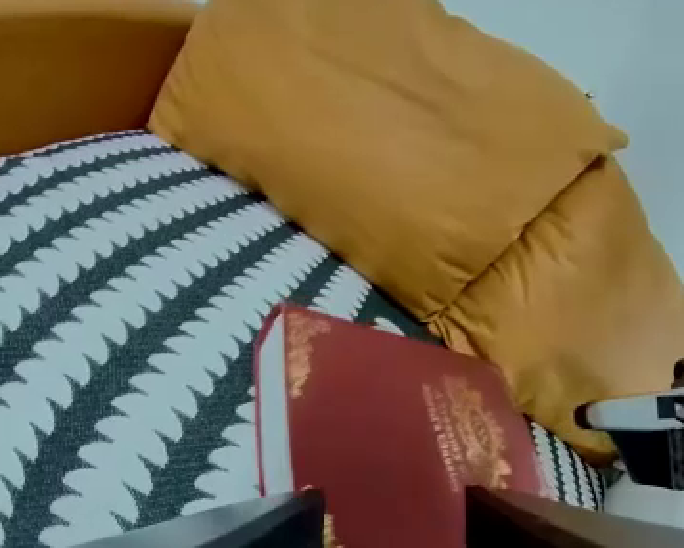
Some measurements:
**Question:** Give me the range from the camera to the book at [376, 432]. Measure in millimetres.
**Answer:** 151 millimetres

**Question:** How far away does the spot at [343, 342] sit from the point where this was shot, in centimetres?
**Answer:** 18.8 centimetres

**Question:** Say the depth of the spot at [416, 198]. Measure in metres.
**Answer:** 0.292 metres

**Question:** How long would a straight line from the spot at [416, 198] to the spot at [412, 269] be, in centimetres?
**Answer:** 8.2 centimetres

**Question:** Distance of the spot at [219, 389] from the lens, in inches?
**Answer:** 6.9 inches

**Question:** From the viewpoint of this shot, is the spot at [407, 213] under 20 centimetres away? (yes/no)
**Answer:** No

